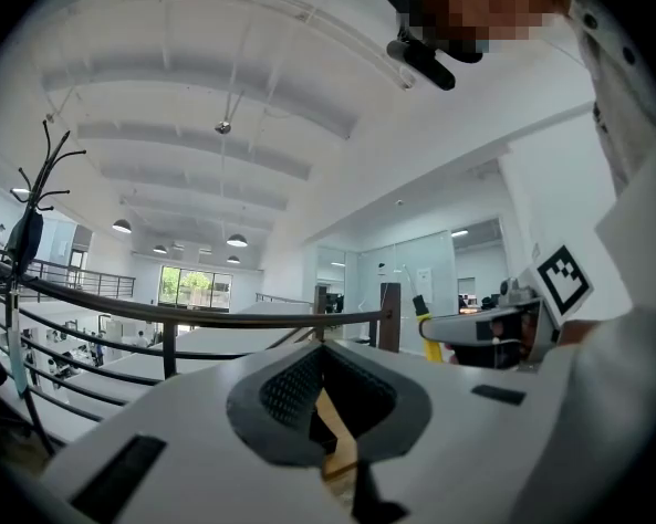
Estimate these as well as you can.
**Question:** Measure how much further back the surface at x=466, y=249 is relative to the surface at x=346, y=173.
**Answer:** Roughly 3.07 m.

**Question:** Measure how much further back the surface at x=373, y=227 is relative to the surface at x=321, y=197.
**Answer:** Roughly 1.27 m.

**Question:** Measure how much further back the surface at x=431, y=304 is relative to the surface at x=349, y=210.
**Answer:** Roughly 0.86 m.

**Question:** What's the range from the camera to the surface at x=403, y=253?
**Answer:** Roughly 3.72 m.

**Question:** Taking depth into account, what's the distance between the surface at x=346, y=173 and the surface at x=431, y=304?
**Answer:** Roughly 2.93 m.

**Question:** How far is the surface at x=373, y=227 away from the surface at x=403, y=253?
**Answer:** Roughly 1.02 m.

